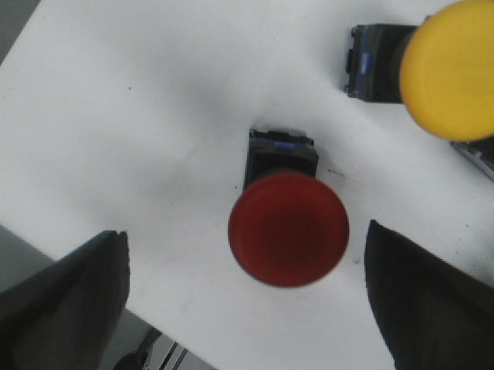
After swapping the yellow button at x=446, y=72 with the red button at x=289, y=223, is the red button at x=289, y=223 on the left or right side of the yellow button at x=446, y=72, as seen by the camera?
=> Right.
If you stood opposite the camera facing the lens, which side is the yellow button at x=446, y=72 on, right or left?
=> Left.
